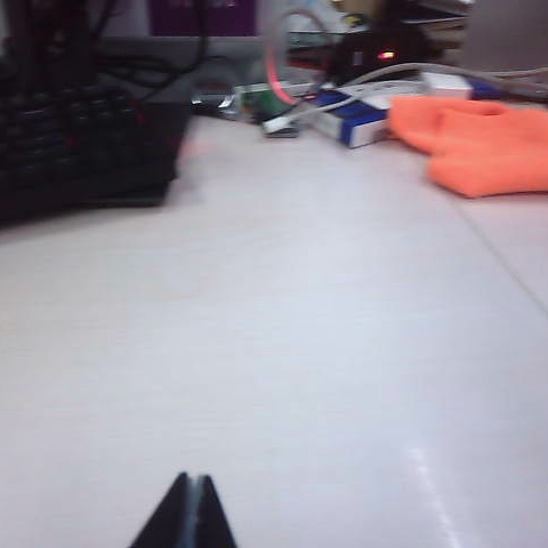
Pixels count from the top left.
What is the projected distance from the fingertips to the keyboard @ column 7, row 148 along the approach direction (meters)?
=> The forward distance from the fingertips along the gripper's pointing direction to the keyboard @ column 7, row 148 is 0.322 meters.
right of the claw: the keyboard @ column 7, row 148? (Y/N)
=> N
